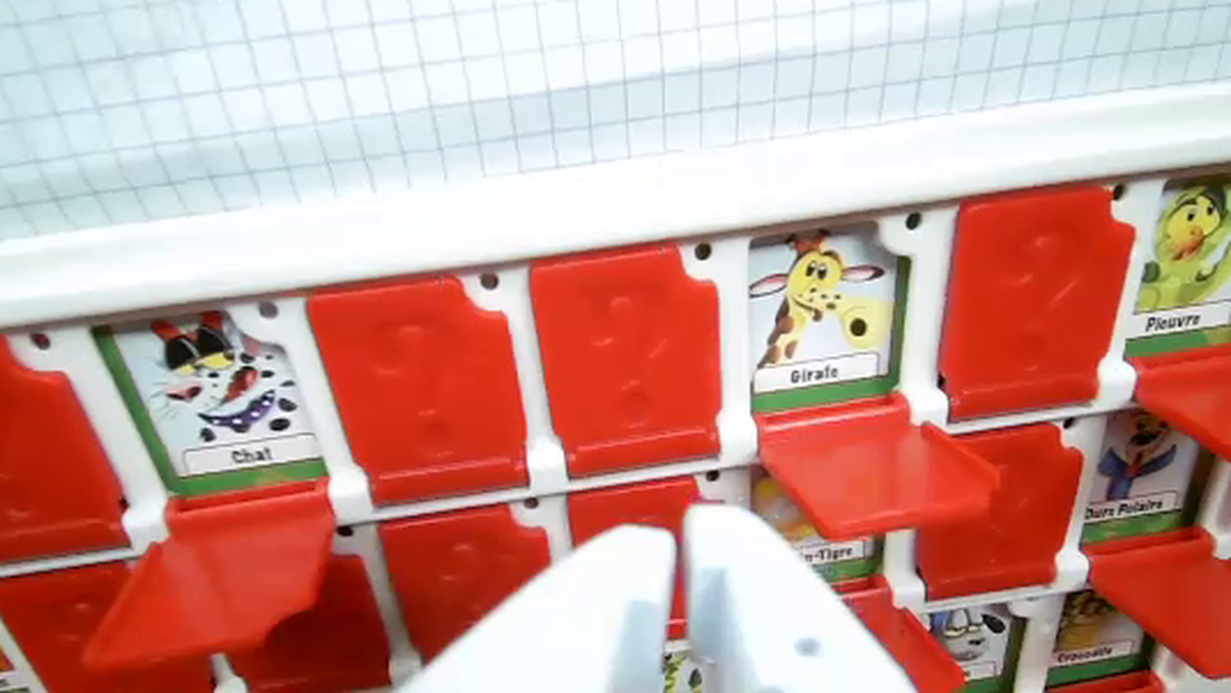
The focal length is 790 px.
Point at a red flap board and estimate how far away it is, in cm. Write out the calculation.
Location: (624, 321)
Endpoints: (544, 370), (720, 344)
Span in pixels = sqrt((720 - 544)^2 + (370 - 344)^2) = 178 px
Real span: about 2.7 cm
Depth = focal length * real span / span in pixels = 790 * 2.7 / 178 = 12.0 cm
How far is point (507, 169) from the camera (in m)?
0.108
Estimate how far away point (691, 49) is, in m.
0.103
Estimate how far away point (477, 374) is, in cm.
12.0
